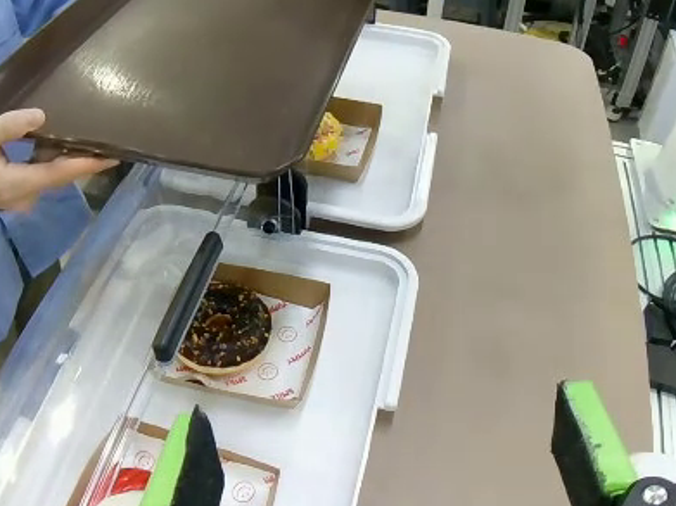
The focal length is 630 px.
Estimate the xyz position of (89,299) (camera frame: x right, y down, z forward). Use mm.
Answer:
(-240, 46, 573)

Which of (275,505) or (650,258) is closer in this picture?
(275,505)

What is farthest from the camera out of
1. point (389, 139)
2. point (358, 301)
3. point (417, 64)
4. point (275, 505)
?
point (417, 64)

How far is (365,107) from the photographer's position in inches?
34.99

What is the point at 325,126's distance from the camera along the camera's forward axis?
0.861m

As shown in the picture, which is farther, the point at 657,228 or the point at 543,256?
the point at 657,228

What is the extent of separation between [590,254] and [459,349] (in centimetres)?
27.0

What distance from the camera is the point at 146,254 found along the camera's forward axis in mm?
633

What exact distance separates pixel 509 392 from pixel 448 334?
3.50 inches

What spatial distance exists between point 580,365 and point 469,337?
130 millimetres

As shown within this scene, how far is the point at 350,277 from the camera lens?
0.671 metres

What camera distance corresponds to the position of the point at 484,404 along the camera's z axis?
58.7 cm

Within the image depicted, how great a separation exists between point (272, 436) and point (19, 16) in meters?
0.517

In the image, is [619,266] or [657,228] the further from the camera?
[657,228]

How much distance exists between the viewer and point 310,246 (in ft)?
2.250

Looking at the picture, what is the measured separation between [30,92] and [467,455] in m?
0.507

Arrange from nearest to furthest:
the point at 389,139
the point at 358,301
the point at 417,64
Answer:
1. the point at 358,301
2. the point at 389,139
3. the point at 417,64

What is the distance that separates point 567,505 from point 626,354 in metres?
0.217

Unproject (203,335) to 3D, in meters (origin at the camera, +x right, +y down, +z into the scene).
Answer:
(-0.126, 0.078, 0.573)

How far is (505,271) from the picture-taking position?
0.728 metres

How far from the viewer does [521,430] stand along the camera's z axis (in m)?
0.572

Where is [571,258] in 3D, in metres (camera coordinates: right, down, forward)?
(0.299, 0.008, 0.766)

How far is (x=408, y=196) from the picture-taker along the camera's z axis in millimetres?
792
